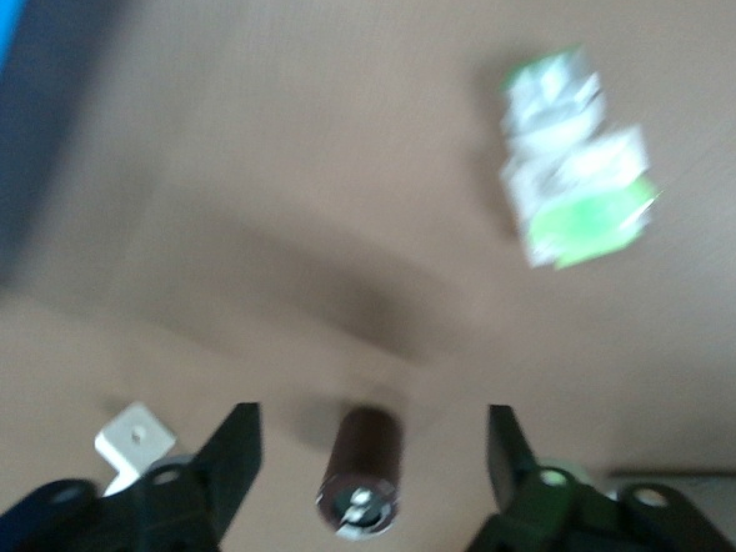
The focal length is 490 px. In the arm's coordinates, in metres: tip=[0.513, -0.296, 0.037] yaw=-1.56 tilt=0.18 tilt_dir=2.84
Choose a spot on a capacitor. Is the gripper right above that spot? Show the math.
Capacitor: at (359, 490)
Where the gripper would land: (384, 379)
Offset right in the image ≈ -0.006 m
Offset up in the image ≈ -0.023 m
Image right, in the arm's axes = (cos(yaw), sin(yaw)) = (cos(-1.56), sin(-1.56)) = (0.011, -1.000)
Image up, in the arm's axes = (-sin(yaw), cos(yaw)) = (1.000, 0.011)
Move = offset right × image right + offset up × image up = -0.006 × (0.011, -1.000) + (-0.023) × (1.000, 0.011) = (-0.023, 0.006) m
Goal = tip + move = (0.513, -0.296) + (-0.023, 0.006) = (0.490, -0.290) m
Distance to move = √((-0.023)² + 0.006²) = 0.024 m
Lined up (within 0.02 m)? 0.024 ≥ 0.02, so no
